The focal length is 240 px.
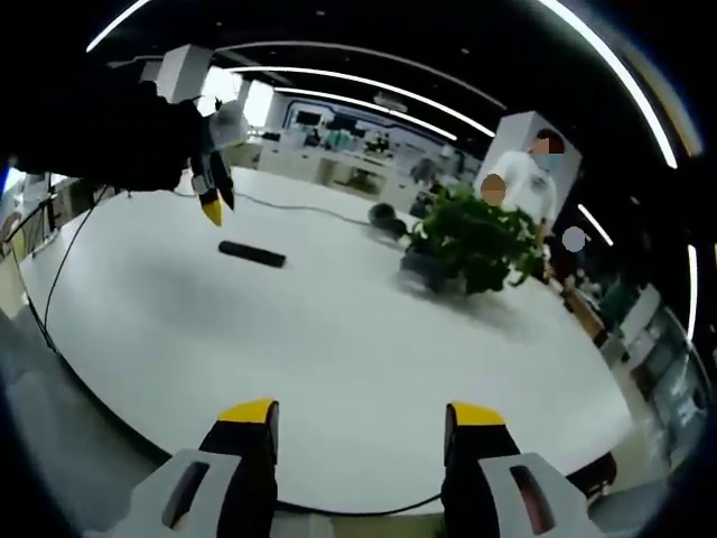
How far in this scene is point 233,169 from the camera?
0.974 meters

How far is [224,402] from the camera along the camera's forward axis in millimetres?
211

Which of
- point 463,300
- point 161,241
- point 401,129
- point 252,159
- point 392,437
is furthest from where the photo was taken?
point 401,129

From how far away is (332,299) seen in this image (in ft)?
1.376

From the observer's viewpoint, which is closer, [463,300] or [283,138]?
[463,300]

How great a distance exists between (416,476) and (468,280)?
45.0cm

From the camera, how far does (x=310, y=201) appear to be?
0.838 meters

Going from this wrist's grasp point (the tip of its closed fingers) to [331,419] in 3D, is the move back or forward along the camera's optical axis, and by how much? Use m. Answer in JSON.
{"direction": "forward", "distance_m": 0.115}

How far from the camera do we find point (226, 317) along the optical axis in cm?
30.7

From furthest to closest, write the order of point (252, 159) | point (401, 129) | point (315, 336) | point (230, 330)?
point (401, 129), point (252, 159), point (315, 336), point (230, 330)

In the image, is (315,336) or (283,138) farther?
(283,138)

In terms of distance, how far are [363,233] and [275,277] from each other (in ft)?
1.248

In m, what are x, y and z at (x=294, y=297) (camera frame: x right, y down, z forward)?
(-0.110, 0.013, 0.391)

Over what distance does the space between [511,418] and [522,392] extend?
0.294 feet

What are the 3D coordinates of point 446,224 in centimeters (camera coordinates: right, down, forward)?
(21.3, -16.0, 53.6)

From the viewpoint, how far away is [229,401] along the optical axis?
215 mm

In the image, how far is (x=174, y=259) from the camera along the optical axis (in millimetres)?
355

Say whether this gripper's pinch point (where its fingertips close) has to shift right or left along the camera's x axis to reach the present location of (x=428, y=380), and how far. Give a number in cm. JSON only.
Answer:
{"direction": "right", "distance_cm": 9.5}

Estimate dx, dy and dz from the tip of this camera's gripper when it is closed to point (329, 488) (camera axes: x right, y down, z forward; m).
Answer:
(-0.041, 0.144, 0.048)

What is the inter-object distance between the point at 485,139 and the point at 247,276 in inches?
217.96

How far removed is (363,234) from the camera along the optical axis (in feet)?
2.328

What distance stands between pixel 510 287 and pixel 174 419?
105.4 centimetres

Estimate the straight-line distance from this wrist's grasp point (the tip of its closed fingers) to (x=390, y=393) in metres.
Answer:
0.192

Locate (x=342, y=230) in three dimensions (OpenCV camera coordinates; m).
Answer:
(-0.050, -0.177, 0.687)

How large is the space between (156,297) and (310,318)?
0.869 feet

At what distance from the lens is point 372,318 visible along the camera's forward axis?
41.2cm

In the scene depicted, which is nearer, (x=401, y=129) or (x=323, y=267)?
(x=323, y=267)
